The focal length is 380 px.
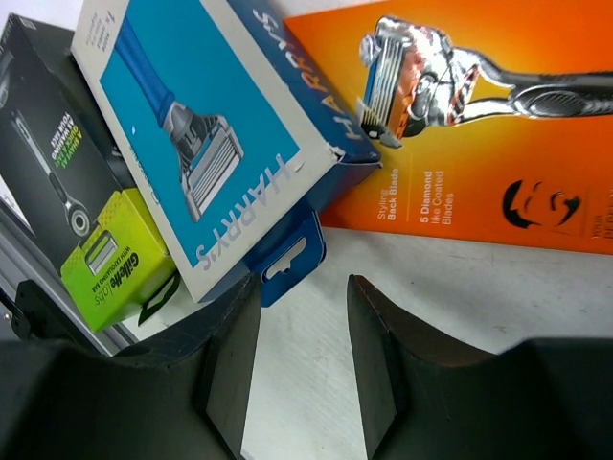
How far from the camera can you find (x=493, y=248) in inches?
6.92

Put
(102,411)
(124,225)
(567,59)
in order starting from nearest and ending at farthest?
(102,411) < (567,59) < (124,225)

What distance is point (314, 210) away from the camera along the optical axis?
159 mm

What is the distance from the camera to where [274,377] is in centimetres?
25.1

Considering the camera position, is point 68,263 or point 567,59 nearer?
point 567,59

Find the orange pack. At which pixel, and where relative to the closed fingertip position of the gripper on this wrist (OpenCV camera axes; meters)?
(479, 125), offset (0.072, -0.059, -0.002)

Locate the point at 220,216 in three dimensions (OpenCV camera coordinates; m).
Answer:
(-0.038, -0.006, 0.174)

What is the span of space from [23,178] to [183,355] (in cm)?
26.2

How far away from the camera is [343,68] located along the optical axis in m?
0.169

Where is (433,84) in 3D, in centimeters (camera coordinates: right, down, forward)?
(5.2, -5.9, 15.3)

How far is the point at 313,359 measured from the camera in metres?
0.233

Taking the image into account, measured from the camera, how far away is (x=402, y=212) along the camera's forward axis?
0.547 ft

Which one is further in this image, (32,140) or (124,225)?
(32,140)

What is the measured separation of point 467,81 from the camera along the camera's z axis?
5.77 inches

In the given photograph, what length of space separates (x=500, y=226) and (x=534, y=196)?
16 mm

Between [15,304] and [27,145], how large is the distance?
230 mm

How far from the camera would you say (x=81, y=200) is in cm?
23.1

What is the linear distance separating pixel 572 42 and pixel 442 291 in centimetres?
11.6
